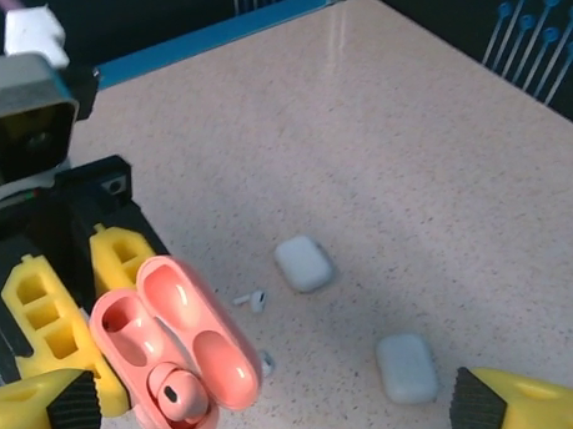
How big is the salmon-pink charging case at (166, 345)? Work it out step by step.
Real size ≈ 5.5 cm
Edge pixels: (127, 290), (219, 417)
Size in pixels = √((219 - 127)² + (417 - 290)²) = 157 px
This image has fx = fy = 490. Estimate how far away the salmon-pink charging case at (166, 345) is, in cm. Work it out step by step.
Depth = focal length · real size / size in pixels = 490 · 5.5 / 157 = 17.2 cm
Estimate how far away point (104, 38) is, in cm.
74.2
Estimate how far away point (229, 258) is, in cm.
51.4
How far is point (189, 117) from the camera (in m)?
0.661
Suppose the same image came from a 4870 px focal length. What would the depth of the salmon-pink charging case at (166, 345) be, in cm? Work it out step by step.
Depth = focal length · real size / size in pixels = 4870 · 5.5 / 157 = 170.6 cm
